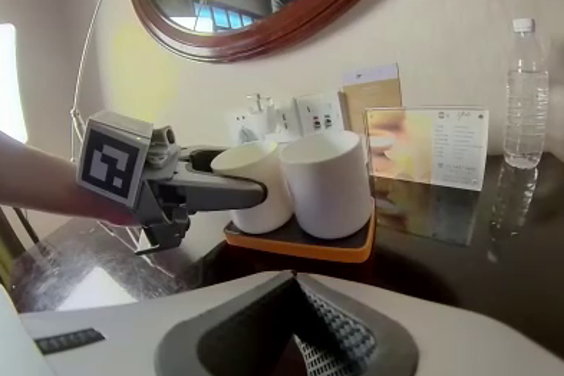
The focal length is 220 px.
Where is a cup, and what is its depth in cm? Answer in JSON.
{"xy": [325, 168], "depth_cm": 17.6}
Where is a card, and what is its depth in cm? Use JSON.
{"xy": [414, 145], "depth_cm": 28.5}
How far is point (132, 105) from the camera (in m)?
0.647
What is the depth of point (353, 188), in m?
0.189
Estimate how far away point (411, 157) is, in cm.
29.5
